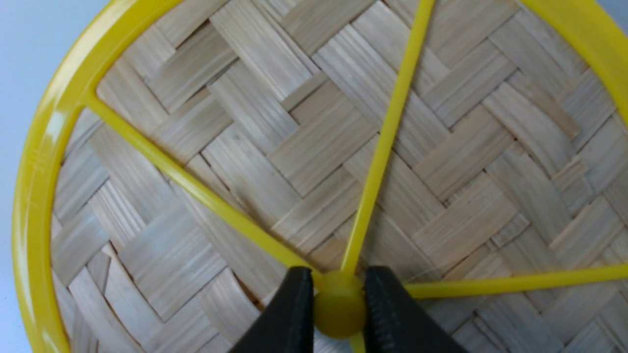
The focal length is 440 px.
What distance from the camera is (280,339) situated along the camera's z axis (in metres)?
0.080

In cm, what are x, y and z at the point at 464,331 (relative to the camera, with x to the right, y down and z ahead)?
(3.7, 3.8, 11.6)

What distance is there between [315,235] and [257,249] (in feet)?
0.053

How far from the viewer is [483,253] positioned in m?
0.114

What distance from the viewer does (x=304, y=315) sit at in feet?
0.300

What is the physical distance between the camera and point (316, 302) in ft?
0.341

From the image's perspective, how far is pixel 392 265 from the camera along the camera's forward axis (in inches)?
4.63

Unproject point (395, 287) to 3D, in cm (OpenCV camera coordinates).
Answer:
(1.6, 2.3, 10.1)

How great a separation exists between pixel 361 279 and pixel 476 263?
1.17 inches

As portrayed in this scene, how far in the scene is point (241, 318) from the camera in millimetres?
120

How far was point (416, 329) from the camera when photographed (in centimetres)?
8.4

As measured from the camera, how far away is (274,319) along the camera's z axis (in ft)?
0.284

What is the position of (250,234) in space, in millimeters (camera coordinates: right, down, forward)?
(-19, 13, 119)

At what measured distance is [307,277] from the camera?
0.350ft
